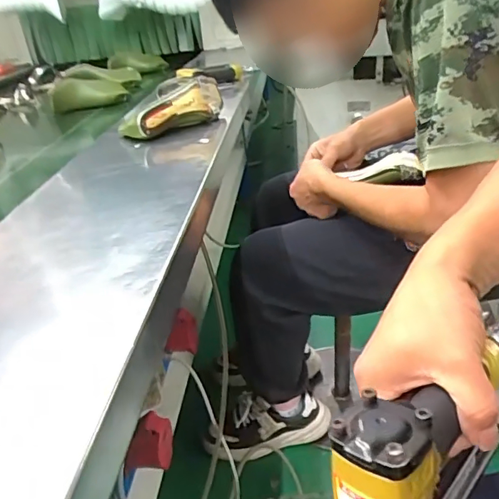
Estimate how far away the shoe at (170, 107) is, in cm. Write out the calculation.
Edge pixels: (118, 129), (222, 98)
Actual size across the line of sight ≈ 20.9 cm
Size in the image = √((222 - 118)² + (129 - 98)²) = 109 px
Focal length ≈ 490 px
Depth = focal length · actual size / size in the image = 490 · 20.9 / 109 = 94.0 cm
